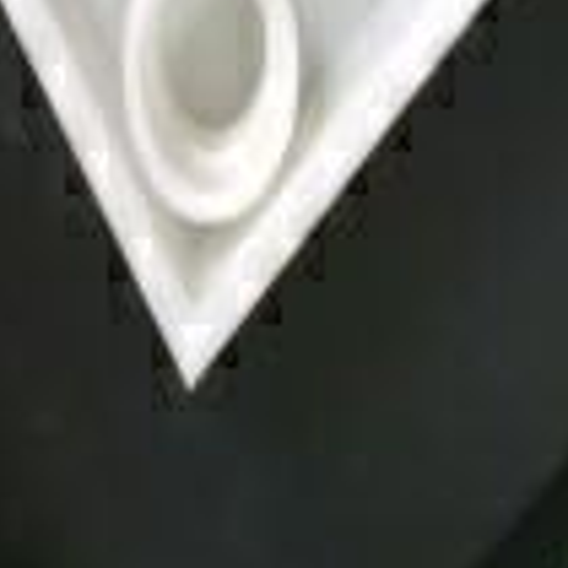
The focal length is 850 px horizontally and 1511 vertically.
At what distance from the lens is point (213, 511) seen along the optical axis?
0.202m

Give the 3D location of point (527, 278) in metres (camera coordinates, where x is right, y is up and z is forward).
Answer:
(0.055, 0.001, 0.198)

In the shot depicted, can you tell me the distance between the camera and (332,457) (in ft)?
0.662

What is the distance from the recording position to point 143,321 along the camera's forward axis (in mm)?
192

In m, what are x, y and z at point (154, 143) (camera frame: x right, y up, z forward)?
(-0.024, 0.015, 0.160)

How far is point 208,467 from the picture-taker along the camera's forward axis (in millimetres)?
200

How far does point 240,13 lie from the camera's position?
0.181 m

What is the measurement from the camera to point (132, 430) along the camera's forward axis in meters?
0.197

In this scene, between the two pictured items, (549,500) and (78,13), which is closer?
(78,13)

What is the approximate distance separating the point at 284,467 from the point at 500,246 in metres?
0.057

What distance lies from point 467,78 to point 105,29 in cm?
7.9

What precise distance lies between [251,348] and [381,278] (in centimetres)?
3.1

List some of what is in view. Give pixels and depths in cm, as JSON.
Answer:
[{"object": "round socket", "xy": [213, 56], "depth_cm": 18.2}]

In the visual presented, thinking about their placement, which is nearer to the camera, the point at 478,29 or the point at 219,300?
the point at 219,300

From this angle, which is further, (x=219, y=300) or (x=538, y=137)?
(x=538, y=137)

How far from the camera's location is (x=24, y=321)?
0.190 meters

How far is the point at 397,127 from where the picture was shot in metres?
0.190

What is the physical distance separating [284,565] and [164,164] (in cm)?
7.2
